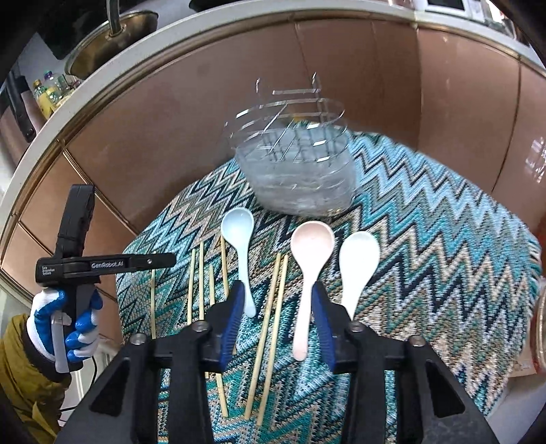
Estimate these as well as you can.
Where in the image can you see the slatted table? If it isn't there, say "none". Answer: none
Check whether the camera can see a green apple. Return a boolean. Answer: False
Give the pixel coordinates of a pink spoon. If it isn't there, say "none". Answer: (312, 246)
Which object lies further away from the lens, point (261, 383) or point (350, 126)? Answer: Point (350, 126).
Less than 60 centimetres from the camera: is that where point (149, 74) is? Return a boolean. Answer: True
